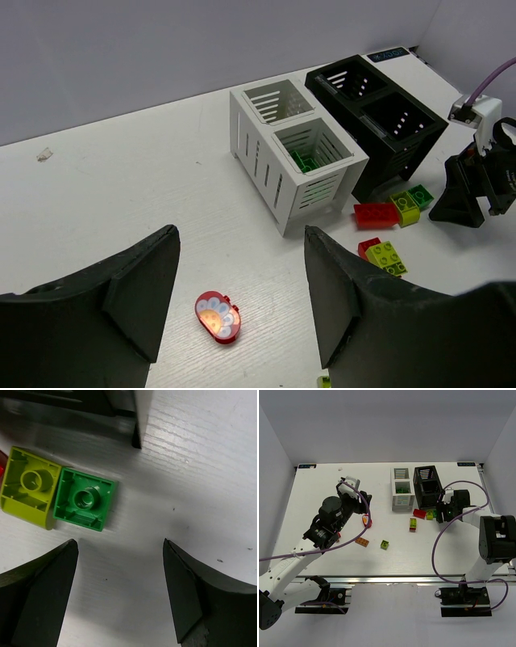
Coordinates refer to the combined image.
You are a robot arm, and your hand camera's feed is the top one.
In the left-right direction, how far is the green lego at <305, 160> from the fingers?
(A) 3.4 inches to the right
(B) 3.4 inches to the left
A
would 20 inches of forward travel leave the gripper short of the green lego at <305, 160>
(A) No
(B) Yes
A
